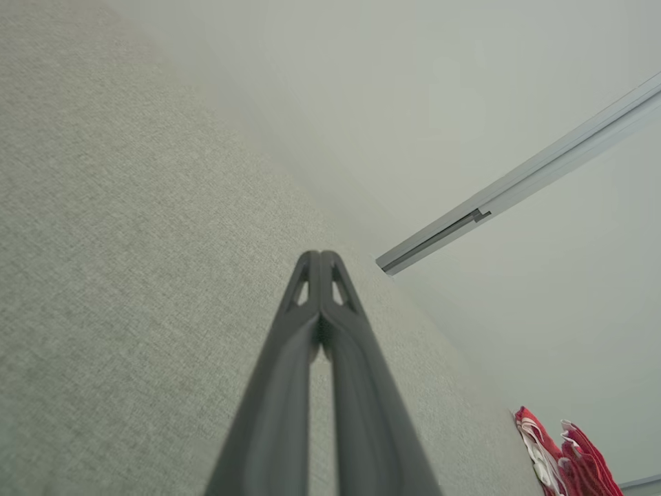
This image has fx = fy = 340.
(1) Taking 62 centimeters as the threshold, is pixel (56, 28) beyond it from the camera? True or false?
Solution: false
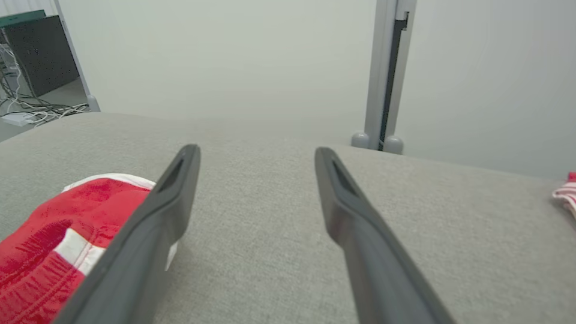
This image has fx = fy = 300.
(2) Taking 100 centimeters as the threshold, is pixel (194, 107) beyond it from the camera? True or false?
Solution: false
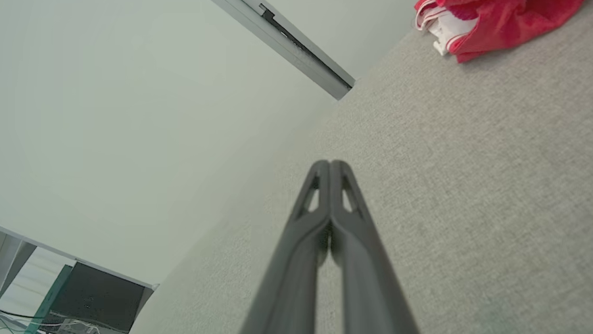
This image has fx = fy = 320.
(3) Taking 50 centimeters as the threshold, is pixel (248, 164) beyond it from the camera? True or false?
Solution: true
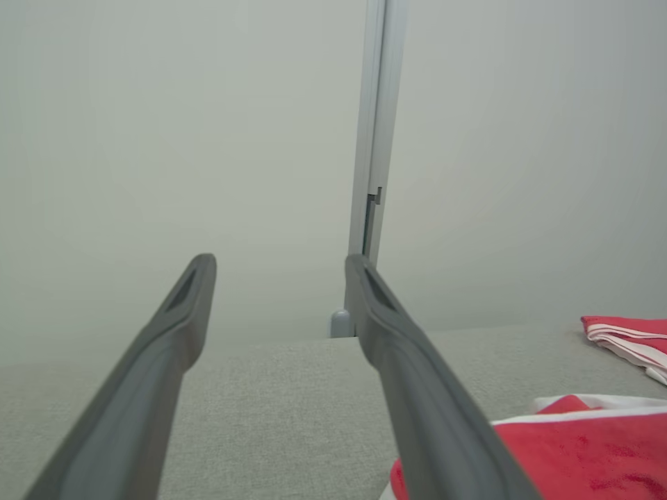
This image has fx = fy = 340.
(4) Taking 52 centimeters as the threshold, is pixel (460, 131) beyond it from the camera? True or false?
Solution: true
